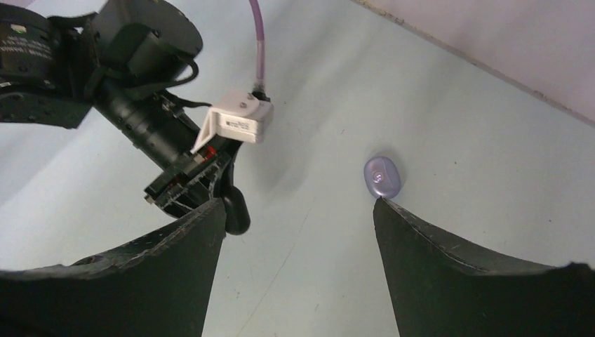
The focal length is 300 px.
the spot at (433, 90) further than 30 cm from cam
yes
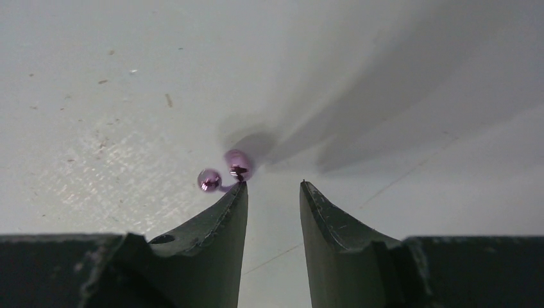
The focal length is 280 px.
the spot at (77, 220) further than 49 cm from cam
no
